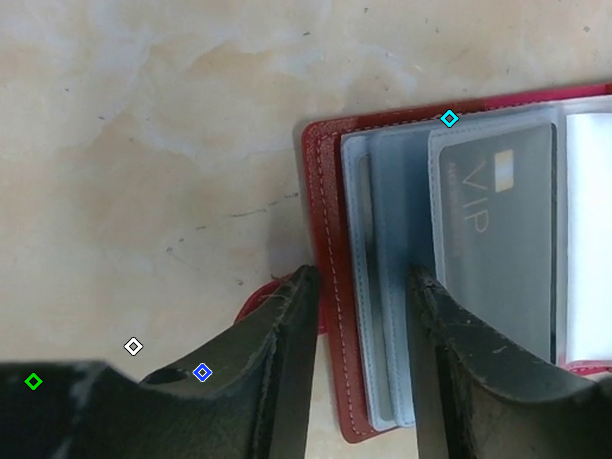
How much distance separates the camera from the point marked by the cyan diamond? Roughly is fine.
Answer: ~150 millimetres
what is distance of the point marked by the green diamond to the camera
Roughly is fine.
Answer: ~35 millimetres
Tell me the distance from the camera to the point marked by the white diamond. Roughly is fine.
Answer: ~149 millimetres
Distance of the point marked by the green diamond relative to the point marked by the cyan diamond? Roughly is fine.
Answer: ~137 millimetres
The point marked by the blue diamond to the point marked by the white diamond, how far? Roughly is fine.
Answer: ~82 millimetres
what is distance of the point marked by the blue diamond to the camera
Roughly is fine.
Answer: ~75 millimetres
